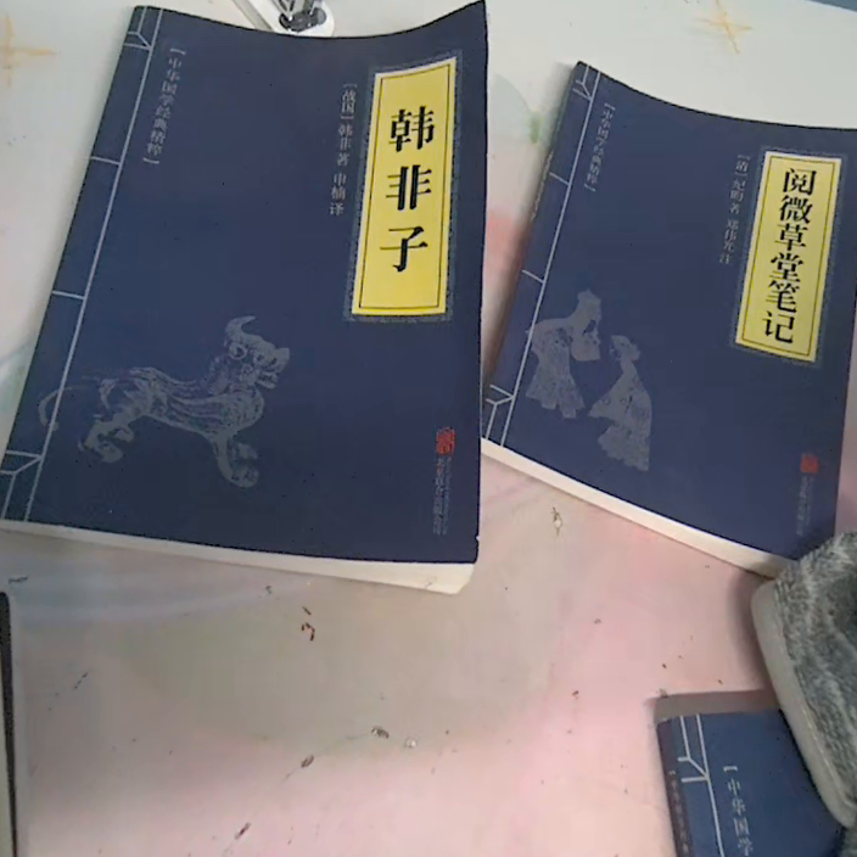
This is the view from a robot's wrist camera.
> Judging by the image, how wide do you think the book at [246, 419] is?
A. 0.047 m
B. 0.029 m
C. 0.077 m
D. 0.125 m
D. 0.125 m
